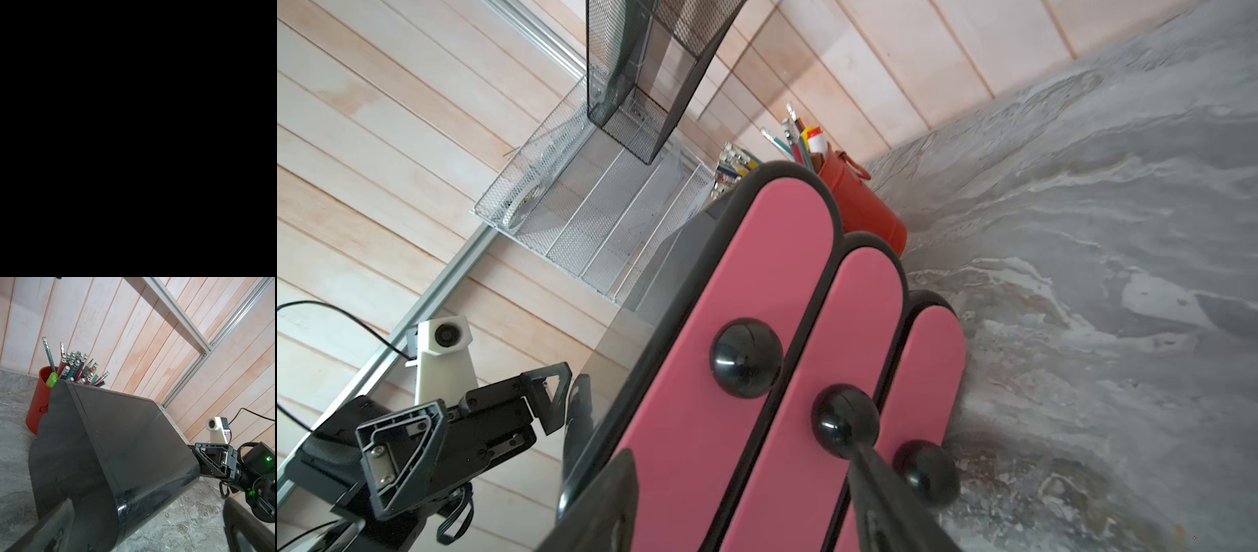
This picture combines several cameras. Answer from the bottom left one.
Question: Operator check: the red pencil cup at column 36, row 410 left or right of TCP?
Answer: Left

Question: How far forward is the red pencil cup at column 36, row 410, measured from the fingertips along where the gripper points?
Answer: Approx. 20.9 cm

